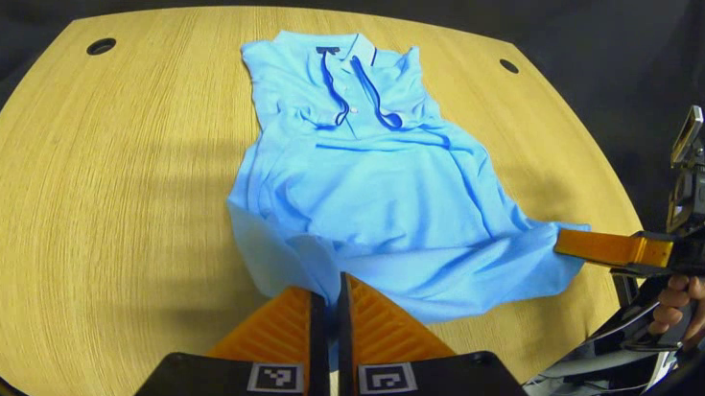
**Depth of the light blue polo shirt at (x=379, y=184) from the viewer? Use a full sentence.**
In this image, the depth of the light blue polo shirt at (x=379, y=184) is roughly 32.7 centimeters.

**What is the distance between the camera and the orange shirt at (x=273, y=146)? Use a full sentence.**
I can't answer that: there isn't an orange shirt in the photo.

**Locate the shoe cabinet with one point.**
This photo doesn't show any shoe cabinet.

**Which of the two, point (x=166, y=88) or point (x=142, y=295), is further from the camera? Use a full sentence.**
Depth comparison of point (x=166, y=88) and point (x=142, y=295): the farther is point (x=166, y=88).

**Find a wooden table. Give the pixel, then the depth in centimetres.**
(x=101, y=184), 24.6 centimeters

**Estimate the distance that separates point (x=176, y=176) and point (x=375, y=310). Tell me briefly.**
The Euclidean distance from point (x=176, y=176) to point (x=375, y=310) measures 25.6 centimeters.

